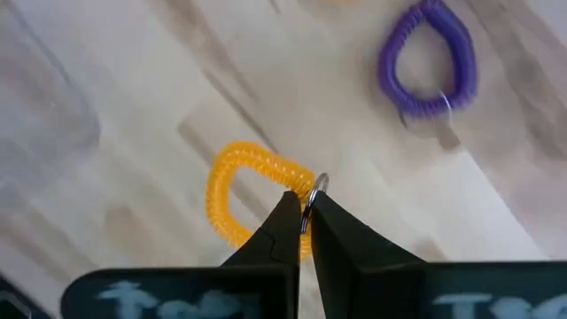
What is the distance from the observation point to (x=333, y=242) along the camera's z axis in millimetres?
72

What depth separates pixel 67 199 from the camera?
24.7 cm

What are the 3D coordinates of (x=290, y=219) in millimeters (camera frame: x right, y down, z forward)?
(2, 17, 80)

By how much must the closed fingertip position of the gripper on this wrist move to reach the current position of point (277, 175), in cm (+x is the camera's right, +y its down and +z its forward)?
(-1.2, -1.2, 0.4)

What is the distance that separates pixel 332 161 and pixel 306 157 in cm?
1.6

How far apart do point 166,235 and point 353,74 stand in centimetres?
19.0

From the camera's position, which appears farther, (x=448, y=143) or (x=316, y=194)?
(x=448, y=143)

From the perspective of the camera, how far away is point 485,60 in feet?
0.442

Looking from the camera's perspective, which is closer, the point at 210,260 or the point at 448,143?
the point at 448,143

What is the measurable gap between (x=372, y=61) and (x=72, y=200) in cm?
26.2

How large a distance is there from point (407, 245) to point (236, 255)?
0.156m

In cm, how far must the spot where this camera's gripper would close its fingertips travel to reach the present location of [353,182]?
7.5

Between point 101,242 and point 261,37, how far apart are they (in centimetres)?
23.3

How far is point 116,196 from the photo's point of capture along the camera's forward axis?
231 millimetres

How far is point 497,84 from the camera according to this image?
13.8cm

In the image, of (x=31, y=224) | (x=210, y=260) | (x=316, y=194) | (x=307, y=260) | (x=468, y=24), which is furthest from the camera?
(x=31, y=224)

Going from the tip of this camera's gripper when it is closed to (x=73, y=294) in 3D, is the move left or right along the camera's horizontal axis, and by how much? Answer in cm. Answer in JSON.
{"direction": "left", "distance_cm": 3.6}

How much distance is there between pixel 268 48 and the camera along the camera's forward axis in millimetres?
156

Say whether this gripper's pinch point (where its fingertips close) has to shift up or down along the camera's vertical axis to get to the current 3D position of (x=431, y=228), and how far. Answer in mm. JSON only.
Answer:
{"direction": "down", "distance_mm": 24}

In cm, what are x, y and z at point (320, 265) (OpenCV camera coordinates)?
(1.1, 3.2, 8.6)

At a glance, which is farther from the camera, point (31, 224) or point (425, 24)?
point (31, 224)

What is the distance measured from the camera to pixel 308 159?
0.177m

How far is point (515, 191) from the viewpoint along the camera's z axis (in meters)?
0.156

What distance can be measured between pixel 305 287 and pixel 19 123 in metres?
0.258

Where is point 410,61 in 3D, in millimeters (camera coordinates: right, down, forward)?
(64, -48, 142)

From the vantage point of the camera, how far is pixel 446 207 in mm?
169

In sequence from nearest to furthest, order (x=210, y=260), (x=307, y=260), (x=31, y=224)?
(x=307, y=260)
(x=210, y=260)
(x=31, y=224)
